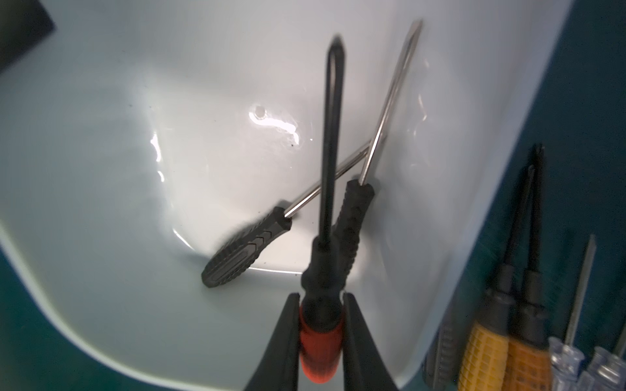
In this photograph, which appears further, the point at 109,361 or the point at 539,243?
the point at 539,243

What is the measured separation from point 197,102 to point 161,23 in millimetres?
35

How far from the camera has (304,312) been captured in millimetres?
78

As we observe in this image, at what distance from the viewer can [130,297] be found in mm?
116

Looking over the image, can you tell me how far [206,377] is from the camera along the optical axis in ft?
0.360

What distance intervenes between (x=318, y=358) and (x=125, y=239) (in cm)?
11.7

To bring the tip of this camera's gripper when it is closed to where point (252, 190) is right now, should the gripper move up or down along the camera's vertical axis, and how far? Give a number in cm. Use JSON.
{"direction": "up", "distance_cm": 5.1}

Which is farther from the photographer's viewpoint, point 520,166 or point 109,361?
point 520,166

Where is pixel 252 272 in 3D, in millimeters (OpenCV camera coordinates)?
(-42, 54, 154)

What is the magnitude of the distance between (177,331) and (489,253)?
20.5cm

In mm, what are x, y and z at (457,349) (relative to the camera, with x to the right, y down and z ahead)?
(105, 107, 158)

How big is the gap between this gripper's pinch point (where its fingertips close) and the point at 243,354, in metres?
0.063

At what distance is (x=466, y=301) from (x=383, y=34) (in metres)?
0.172

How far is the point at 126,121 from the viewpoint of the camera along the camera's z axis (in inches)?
4.52

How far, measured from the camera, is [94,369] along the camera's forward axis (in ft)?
0.650

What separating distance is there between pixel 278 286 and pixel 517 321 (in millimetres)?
157

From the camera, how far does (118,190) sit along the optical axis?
0.382ft

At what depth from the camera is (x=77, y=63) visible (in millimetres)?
93

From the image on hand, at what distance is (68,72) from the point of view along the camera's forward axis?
0.091 meters

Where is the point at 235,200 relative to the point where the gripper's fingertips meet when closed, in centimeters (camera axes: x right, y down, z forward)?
(-5.3, -4.5, 4.5)

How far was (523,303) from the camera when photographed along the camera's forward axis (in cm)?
14.1

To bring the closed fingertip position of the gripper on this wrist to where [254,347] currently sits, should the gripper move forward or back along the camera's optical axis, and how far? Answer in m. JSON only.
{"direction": "forward", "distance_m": 0.033}

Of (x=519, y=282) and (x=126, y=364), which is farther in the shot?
(x=519, y=282)

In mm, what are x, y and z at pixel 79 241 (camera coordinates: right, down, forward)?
(-108, 22, 102)

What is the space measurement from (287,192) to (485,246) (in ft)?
0.473
